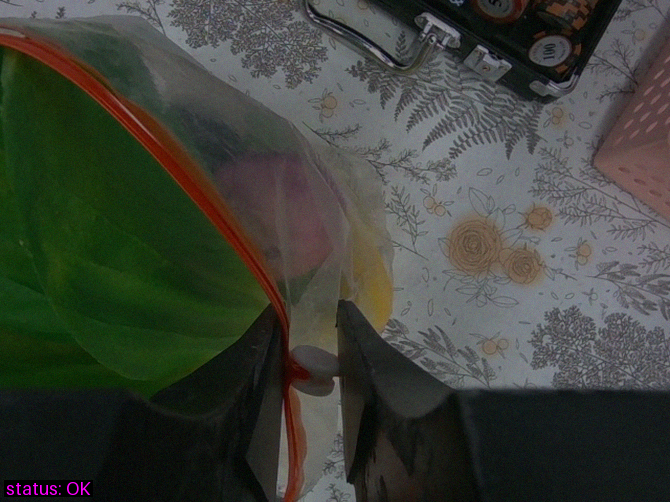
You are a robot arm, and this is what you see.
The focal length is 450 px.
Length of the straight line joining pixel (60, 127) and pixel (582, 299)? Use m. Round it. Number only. 0.37
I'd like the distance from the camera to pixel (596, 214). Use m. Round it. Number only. 0.36
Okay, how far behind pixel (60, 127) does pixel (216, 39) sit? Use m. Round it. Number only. 0.22
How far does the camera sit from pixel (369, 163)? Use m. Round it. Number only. 0.34
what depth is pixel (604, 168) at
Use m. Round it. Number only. 0.35
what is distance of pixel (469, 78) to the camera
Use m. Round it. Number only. 0.35
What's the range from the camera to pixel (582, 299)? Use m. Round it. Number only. 0.36
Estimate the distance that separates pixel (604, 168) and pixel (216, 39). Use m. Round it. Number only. 0.31
